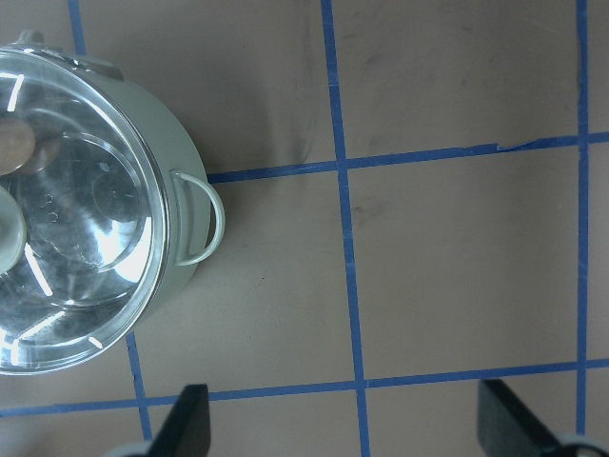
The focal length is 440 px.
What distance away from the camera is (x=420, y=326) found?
1.521ft

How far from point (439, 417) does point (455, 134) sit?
0.303m

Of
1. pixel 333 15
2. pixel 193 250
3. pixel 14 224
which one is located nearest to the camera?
pixel 14 224

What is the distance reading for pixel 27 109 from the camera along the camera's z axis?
0.376 meters

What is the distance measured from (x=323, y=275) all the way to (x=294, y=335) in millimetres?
73

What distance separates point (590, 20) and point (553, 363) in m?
0.343

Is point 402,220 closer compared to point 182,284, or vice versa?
point 182,284

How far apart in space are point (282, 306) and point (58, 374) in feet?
0.865

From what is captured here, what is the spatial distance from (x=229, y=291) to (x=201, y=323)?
0.048m

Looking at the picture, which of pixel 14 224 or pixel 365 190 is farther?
pixel 365 190

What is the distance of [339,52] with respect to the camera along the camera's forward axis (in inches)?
16.47

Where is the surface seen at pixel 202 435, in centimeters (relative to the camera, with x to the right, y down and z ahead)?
(-3.1, 6.1, 12.7)

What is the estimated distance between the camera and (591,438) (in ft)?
1.574

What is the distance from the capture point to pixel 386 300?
460mm

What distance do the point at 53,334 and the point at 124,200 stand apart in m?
0.128

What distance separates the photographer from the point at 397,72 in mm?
420

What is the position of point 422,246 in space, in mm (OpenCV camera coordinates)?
(115, 21, 449)

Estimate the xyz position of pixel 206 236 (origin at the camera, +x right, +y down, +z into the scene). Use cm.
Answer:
(-9.0, 1.0, 38.0)

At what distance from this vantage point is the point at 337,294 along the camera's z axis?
46.0 centimetres

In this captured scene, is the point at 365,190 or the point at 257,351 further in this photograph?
the point at 257,351

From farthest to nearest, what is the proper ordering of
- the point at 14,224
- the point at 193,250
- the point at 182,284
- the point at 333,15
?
1. the point at 333,15
2. the point at 182,284
3. the point at 193,250
4. the point at 14,224

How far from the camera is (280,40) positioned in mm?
418

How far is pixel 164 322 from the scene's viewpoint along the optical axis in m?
0.471
